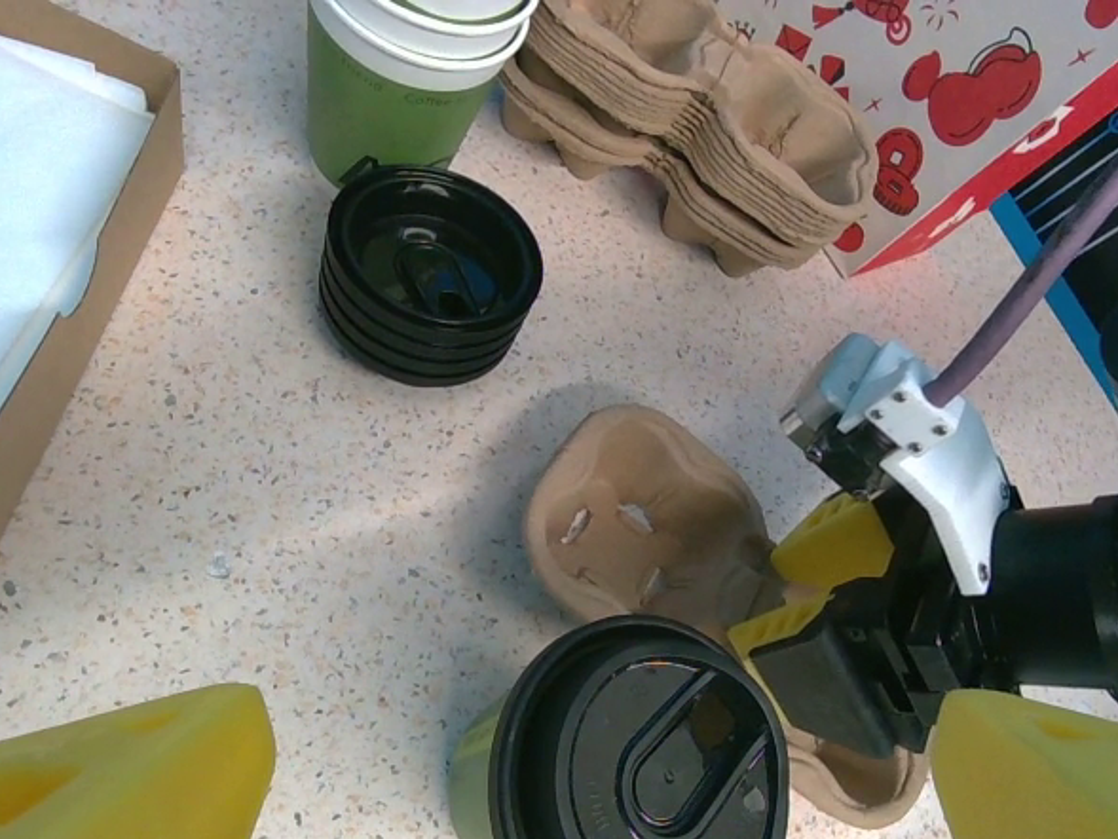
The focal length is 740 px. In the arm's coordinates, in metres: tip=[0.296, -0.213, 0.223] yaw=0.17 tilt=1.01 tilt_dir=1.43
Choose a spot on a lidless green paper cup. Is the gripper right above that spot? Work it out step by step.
Lidless green paper cup: at (386, 103)
Where the gripper would land: (345, 788)
Offset right in the image ≈ -0.034 m (as if seen from straight overhead; perspective puts the point's pixel right of the landing spot)
Offset up in the image ≈ 0.244 m
Image right, in the arm's axes = (cos(yaw), sin(yaw)) = (cos(0.17), sin(0.17)) = (0.986, 0.169)
Image up, in the arm's axes = (-sin(yaw), cos(yaw)) = (-0.169, 0.986)
Move = offset right × image right + offset up × image up = -0.034 × (0.986, 0.169) + 0.244 × (-0.169, 0.986) = (-0.075, 0.235) m
Target = tip + move = (0.296, -0.213) + (-0.075, 0.235) = (0.221, 0.022) m
Distance to move = √((-0.075)² + 0.235²) = 0.247 m
Lined up (within 0.02 m)? 0.247 ≥ 0.02, so no
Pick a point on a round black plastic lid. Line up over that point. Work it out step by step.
Round black plastic lid: at (431, 245)
Where the gripper would land: (345, 788)
Offset right in the image ≈ -0.003 m
Offset up in the image ≈ 0.215 m
Image right, in the arm's axes = (cos(yaw), sin(yaw)) = (cos(0.17), sin(0.17)) = (0.986, 0.169)
Image up, in the arm's axes = (-sin(yaw), cos(yaw)) = (-0.169, 0.986)
Move = offset right × image right + offset up × image up = -0.003 × (0.986, 0.169) + 0.215 × (-0.169, 0.986) = (-0.039, 0.211) m
Target = tip + move = (0.296, -0.213) + (-0.039, 0.211) = (0.257, -0.002) m
Distance to move = √((-0.039)² + 0.211²) = 0.215 m
Lined up before moving (within 0.02 m)? 0.215 ≥ 0.02, so no
